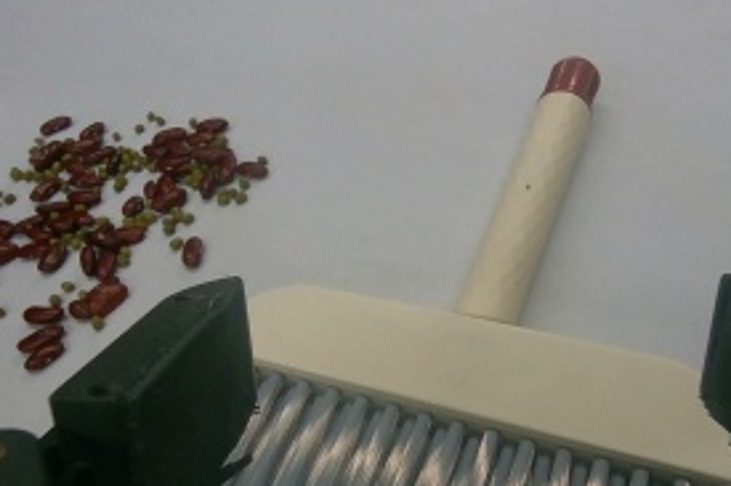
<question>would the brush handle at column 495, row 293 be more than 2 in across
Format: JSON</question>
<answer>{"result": false}</answer>
